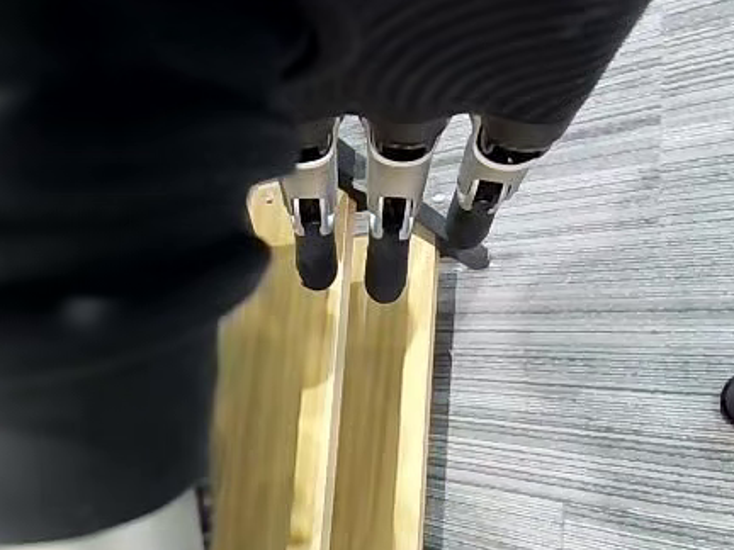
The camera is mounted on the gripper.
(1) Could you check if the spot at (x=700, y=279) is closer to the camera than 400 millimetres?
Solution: No.
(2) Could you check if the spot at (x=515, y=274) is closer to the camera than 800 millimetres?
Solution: Yes.
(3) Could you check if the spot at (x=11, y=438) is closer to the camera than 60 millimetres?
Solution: Yes.
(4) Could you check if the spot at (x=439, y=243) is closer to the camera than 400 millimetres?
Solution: No.
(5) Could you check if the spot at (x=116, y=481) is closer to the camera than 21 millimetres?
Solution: No.
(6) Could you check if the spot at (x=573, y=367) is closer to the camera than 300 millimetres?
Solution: No.
